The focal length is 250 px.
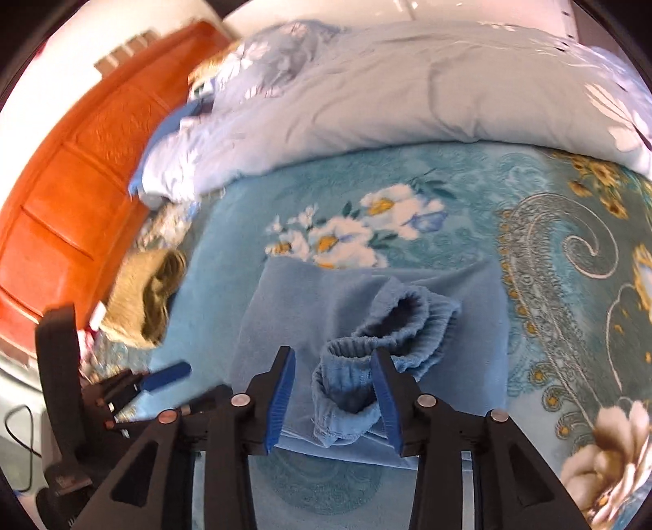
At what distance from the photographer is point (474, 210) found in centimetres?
21.5

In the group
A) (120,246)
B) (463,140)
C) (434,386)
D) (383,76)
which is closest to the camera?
(434,386)

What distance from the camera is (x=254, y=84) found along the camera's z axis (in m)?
0.582

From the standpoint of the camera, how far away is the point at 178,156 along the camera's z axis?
20.69 inches

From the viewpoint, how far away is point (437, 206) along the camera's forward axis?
0.237 meters

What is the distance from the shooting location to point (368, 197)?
11.26 inches

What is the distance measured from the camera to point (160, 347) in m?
0.352

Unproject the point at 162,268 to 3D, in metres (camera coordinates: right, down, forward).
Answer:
(-0.296, -0.034, 0.371)

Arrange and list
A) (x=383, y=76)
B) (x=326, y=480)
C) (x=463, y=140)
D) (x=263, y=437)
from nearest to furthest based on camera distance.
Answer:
(x=263, y=437) → (x=326, y=480) → (x=463, y=140) → (x=383, y=76)

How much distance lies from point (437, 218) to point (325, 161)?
0.694ft

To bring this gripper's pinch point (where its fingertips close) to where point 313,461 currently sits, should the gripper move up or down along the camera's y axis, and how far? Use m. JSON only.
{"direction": "down", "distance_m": 0.115}

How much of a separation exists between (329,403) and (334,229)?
0.208 metres

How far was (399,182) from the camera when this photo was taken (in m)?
0.274

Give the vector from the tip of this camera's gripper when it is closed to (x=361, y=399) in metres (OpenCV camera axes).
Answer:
(0.017, 0.027, 0.003)

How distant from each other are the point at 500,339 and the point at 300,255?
0.753 feet

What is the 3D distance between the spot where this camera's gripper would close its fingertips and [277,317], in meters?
0.104

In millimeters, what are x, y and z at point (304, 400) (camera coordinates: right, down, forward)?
(-19, 83, 170)

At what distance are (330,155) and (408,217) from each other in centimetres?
18.6

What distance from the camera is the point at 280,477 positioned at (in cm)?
18.4

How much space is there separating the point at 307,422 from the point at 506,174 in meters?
0.313

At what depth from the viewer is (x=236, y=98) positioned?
0.604 m

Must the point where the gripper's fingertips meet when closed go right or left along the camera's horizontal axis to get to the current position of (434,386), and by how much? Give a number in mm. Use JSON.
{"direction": "right", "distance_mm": 65}

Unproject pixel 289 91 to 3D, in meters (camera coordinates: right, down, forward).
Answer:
(-0.095, -0.451, 0.447)

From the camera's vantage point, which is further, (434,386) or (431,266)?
(431,266)

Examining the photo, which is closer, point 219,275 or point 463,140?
point 463,140

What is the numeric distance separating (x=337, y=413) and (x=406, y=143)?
0.326 meters

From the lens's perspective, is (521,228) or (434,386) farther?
(521,228)
